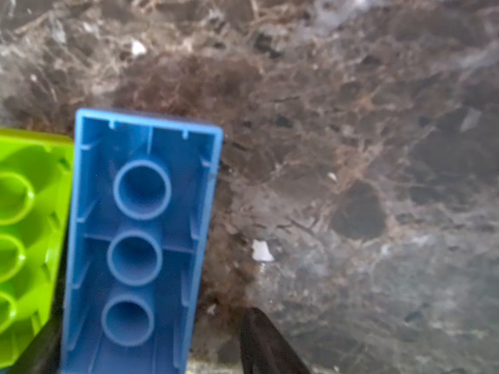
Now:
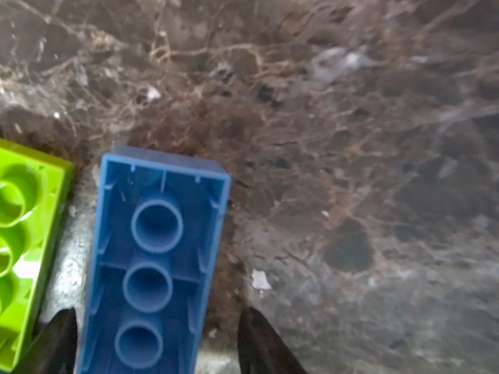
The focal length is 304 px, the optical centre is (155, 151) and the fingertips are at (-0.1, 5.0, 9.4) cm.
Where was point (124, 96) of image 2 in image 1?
[107, 52]
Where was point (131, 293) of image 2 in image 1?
[116, 264]
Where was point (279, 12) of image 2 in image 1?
out of view
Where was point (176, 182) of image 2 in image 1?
[165, 144]
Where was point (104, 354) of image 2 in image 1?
[93, 333]
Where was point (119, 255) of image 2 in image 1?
[106, 227]
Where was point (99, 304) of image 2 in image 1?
[84, 279]
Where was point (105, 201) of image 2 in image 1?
[84, 163]
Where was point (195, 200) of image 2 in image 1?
[185, 161]
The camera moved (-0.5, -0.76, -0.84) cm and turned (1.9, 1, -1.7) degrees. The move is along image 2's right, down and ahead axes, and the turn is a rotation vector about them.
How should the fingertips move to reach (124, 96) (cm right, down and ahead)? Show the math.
In image 1: (107, 52)
Lens distortion: small
With the camera's turn undone = (107, 52) rotated by (-1.9, -1, 1.7) degrees = (105, 61)
Disparity in y = 61 − 96 = -35 px
Pixels from centre = 61 − 151 = -90 px
Depth = (focal length × move down − pixels from centre × move ahead) ÷ disparity = (304 × (-0.76) − (-90) × (-0.84)) ÷ (-35) = (-231.04 − 75.6) ÷ (-35) = -306.64 ÷ (-35) = 8.8 cm
Right of the camera = (x − centre x) × depth ÷ focal length = (124 − 155) × 8.8 ÷ 304 = -0.9 cm
Down from the camera = (y − centre y) × depth ÷ focal length = (96 − 151) × 8.8 ÷ 304 = -1.6 cm
From the fingertips = (right, down, depth) − fingertips = (-0.9, -1.6, 8.8) − (-0.1, 5.0, 9.4) = (-0.8, -6.6, -0.6) cm
Is that point where the fingertips would close? no
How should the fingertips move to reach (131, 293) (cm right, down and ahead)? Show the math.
In image 1: (116, 264)
Lens distortion: small
With the camera's turn undone = (116, 264) rotated by (-1.9, -1, 1.7) degrees = (107, 275)
Disparity in x = 107 − 131 = -24 px
Pixels from centre = 107 − 155 = -48 px
Depth = (focal length × move right − pixels from centre × move ahead) ÷ disparity = (304 × (-0.5) − (-48) × (-0.84)) ÷ (-24) = (-152 − 40.32) ÷ (-24) = -192.32 ÷ (-24) = 8.0 cm
Right of the camera ≈ -0.6 cm
Down from the camera ≈ 3.5 cm
From the fingertips = (right, down, depth) − fingertips = (-0.6, 3.5, 8.0) − (-0.1, 5.0, 9.4) = (-0.5, -1.5, -1.4) cm
Is that point where the fingertips would close? no
